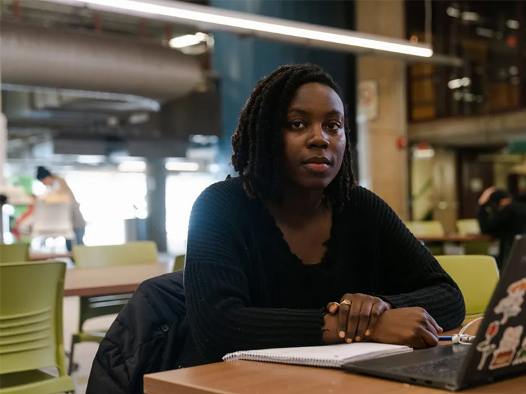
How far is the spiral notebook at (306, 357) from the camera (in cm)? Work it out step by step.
Opposite edges: (223, 361), (412, 349)
True size ≈ 32.2 cm
Size in the image = √((412 - 223)² + (361 - 349)²) = 189 px
Focal length ≈ 700 px
Depth = focal length × true size / size in the image = 700 × 32.2 / 189 = 119.3 cm
